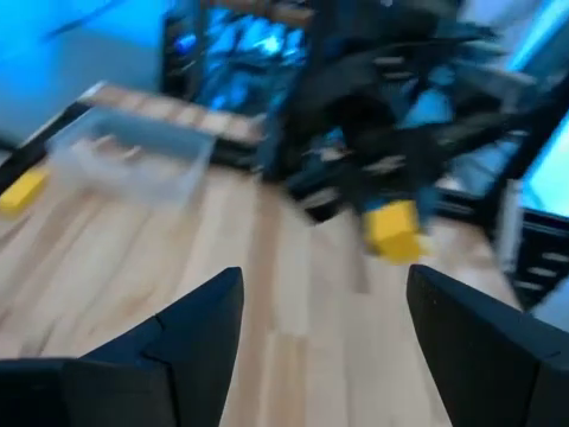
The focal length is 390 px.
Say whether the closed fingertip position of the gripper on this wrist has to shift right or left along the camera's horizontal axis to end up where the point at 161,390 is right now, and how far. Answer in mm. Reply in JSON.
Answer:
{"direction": "left", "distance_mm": 30}

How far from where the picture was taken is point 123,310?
40.7 cm

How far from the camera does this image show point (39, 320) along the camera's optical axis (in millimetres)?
377

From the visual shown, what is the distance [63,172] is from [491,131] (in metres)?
0.535

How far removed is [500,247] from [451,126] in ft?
1.352

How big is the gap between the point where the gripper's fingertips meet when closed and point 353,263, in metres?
0.446

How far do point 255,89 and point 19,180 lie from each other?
234.4 centimetres

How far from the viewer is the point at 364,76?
0.983ft

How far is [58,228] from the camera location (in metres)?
0.470

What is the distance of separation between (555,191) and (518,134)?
247.1cm

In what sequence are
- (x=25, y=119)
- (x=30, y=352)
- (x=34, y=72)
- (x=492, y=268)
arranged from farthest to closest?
(x=34, y=72), (x=25, y=119), (x=492, y=268), (x=30, y=352)

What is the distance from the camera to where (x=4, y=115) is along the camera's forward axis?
6.723 ft

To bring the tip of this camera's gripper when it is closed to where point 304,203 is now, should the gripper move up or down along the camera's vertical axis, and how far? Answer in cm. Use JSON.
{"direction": "up", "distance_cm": 3.0}

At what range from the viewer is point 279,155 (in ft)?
2.136

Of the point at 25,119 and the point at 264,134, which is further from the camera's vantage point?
the point at 25,119

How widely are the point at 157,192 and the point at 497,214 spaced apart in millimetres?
567

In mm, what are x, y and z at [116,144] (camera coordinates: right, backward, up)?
(-261, -601, 108)

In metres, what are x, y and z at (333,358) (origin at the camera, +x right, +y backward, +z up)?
(0.054, -0.420, -0.160)

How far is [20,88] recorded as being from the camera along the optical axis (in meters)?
2.283

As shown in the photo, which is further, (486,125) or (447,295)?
(486,125)

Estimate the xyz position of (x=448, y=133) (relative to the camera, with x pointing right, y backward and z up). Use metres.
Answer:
(0.130, -0.301, 0.063)

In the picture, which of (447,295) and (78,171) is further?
(78,171)

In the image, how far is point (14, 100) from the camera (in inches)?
86.06

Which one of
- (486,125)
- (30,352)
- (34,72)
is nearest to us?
(486,125)

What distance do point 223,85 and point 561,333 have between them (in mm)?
2772

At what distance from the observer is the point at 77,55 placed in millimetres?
2779

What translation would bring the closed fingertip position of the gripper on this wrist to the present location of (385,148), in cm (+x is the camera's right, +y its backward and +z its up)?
(7.0, -20.0, 7.2)
